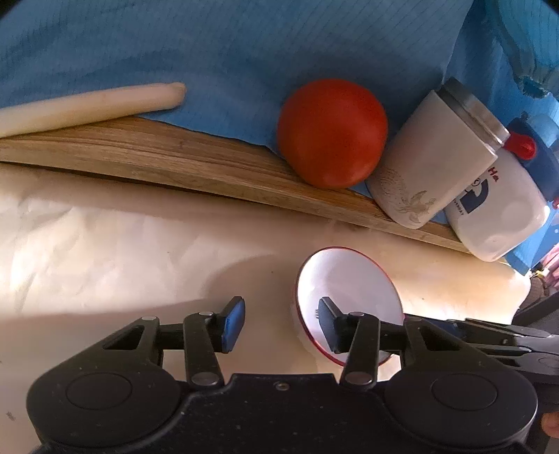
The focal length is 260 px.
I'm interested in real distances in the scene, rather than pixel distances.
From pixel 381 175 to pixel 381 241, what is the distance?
3.10 inches

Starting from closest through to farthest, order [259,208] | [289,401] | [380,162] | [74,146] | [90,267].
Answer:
[289,401] → [74,146] → [90,267] → [380,162] → [259,208]

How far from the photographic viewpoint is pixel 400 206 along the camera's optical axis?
0.564ft

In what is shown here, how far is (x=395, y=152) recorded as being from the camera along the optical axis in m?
0.16

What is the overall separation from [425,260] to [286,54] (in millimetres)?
225

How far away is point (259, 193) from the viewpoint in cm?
15.1

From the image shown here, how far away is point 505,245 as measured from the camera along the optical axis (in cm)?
18.4

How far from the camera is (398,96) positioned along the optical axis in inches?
5.70

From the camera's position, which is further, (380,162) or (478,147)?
(380,162)

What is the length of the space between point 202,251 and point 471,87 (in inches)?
9.23

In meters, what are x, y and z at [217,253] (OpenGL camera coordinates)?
(-0.045, -0.010, -0.180)

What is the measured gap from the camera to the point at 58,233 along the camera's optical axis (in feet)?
0.44

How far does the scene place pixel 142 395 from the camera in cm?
4.7

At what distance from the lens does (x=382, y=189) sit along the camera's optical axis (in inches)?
6.99

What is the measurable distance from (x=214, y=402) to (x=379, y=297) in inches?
6.21

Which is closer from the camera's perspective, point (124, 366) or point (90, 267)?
point (124, 366)

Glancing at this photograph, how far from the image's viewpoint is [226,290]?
170 mm

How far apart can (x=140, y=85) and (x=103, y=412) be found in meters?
0.17

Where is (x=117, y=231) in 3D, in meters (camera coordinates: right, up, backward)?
(-0.114, 0.006, -0.156)

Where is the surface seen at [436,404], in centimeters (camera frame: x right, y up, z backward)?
(3.5, -3.7, -4.3)

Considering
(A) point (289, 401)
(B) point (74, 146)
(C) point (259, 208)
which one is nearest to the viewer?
(A) point (289, 401)

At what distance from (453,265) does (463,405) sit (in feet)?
0.83

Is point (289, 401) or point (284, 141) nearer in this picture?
point (289, 401)
